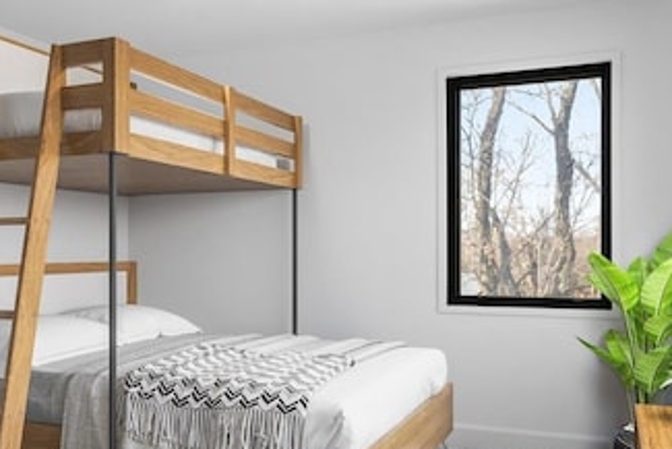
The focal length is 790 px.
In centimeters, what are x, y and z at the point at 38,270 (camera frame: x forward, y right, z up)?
(270, -105, -16)

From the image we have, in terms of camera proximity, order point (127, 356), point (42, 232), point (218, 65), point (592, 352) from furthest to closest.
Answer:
point (218, 65) → point (592, 352) → point (127, 356) → point (42, 232)

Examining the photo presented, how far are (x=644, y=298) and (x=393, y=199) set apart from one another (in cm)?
145

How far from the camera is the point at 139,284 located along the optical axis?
205 inches

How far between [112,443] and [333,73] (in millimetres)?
2660

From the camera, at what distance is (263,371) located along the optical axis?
3007 millimetres

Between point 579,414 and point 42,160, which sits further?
point 579,414

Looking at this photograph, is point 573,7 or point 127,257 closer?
point 573,7

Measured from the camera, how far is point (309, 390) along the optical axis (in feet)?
9.11

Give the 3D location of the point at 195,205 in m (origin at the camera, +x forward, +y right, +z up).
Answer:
(5.05, -0.91, 0.12)

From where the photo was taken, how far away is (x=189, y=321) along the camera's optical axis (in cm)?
481

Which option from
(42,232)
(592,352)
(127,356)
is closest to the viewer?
(42,232)

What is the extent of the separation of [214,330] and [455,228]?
1644mm

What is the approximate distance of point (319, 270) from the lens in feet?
15.6

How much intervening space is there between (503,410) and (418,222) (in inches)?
43.8

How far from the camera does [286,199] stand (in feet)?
15.9

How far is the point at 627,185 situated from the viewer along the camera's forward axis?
4.20 m

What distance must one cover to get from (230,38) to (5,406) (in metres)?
2.79

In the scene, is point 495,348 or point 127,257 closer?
point 495,348

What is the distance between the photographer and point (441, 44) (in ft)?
14.8

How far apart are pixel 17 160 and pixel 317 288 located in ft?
7.27

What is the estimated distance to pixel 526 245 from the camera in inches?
175

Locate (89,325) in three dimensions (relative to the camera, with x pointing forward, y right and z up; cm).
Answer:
(378, -121, -50)
